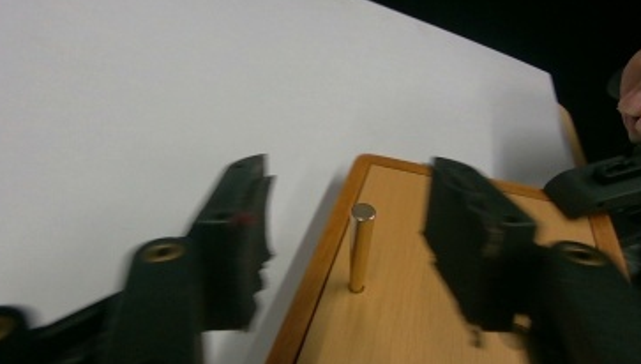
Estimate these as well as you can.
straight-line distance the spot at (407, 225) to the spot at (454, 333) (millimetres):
50
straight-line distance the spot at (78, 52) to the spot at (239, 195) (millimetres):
217
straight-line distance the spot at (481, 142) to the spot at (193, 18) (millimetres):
243
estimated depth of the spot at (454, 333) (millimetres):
148
